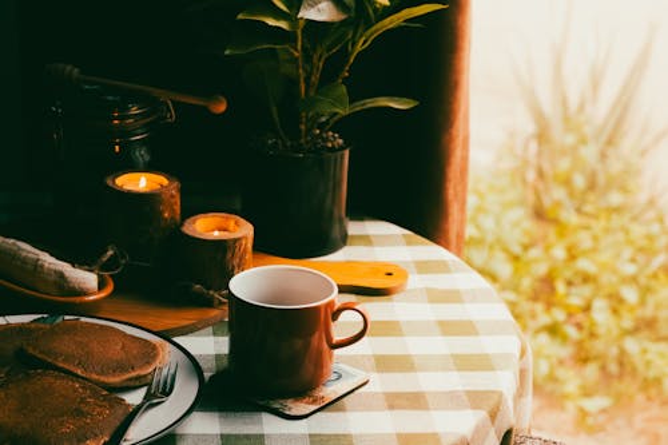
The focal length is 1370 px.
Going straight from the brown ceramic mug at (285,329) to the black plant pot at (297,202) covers 1 ft.
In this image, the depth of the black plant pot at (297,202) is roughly 4 ft.
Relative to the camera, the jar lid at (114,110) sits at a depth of 4 ft.
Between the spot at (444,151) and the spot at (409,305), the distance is 1 ft.
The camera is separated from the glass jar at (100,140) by 4 ft.
